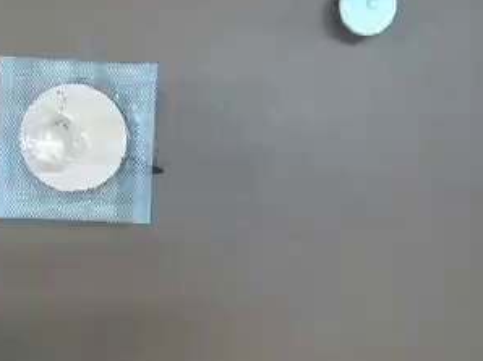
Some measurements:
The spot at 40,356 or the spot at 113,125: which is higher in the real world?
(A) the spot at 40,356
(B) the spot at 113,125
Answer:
B
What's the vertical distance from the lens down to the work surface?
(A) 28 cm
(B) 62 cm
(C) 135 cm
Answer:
B
